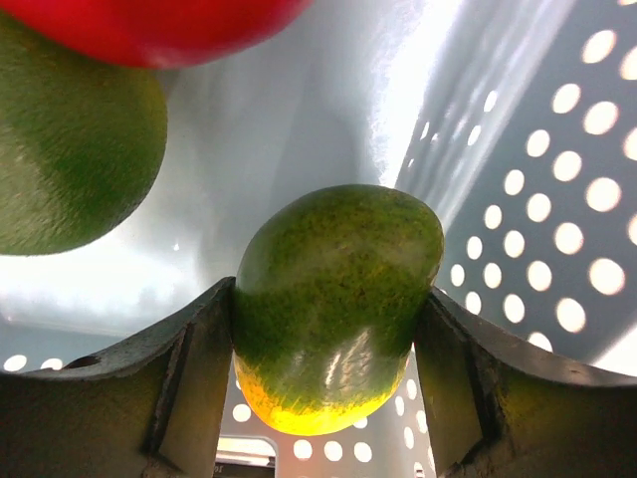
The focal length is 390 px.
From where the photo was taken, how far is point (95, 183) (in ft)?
0.316

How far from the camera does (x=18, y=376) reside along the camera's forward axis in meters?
0.033

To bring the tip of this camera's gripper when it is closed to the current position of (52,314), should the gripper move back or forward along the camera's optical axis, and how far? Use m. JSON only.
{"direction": "forward", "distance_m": 0.040}

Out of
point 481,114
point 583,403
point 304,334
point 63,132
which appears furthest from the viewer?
point 481,114

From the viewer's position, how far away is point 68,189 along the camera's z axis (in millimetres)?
92

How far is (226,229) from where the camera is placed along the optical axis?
16.1 centimetres

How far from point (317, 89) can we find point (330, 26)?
1.9cm

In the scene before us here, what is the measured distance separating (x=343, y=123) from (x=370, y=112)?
10 mm

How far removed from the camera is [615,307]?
0.095 m

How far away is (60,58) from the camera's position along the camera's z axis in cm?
8.1

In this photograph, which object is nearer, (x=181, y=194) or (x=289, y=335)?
(x=289, y=335)

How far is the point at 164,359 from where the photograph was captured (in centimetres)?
7.3

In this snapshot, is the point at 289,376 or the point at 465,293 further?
the point at 465,293

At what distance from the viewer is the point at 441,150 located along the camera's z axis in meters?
0.146

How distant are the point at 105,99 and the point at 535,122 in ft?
0.414

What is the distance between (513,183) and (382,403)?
85 millimetres

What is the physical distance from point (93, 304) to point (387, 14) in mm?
177

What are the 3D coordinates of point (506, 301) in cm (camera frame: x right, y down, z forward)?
(6.2, 2.1, 13.1)

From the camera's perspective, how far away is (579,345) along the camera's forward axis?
0.103 m

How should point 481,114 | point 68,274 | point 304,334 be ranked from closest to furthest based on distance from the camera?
point 304,334
point 481,114
point 68,274

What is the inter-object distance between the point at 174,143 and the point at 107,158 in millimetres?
43

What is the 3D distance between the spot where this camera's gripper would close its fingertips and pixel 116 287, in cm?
10.1

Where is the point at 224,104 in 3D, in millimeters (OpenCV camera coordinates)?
(-33, -45, 129)

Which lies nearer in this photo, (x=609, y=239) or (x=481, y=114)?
(x=609, y=239)

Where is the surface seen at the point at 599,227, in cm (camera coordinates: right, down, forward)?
(7.2, -0.3, 10.1)

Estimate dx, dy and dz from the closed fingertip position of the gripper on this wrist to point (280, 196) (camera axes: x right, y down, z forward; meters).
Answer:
(-0.018, -0.036, 0.004)

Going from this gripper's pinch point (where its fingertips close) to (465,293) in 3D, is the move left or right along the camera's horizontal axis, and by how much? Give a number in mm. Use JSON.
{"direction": "right", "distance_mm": 55}
